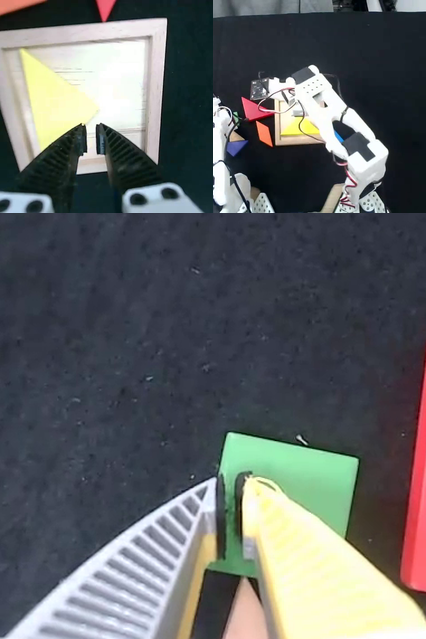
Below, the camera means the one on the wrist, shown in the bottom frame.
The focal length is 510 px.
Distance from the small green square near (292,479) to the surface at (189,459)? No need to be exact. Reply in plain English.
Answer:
The vector from the surface at (189,459) to the small green square near (292,479) has a length of 3 cm.
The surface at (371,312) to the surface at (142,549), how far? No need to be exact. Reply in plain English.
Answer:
distance from the surface at (371,312) to the surface at (142,549) is roughly 9 cm
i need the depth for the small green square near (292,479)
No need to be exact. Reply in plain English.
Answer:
The small green square near (292,479) appears at a camera distance of 13 cm.
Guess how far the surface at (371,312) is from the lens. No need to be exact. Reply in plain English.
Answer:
The distance between the lens and the surface at (371,312) is 14 cm.
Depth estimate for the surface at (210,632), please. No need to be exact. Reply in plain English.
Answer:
The distance between the lens and the surface at (210,632) is 13 cm.
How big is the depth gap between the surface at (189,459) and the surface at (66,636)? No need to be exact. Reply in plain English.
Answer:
The offset in depth of the surface at (189,459) relative to the surface at (66,636) is 6 cm.
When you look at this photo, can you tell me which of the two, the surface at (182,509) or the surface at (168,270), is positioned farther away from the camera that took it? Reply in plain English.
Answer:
Of the surface at (182,509) and the surface at (168,270), the one sitting further away is the surface at (168,270).
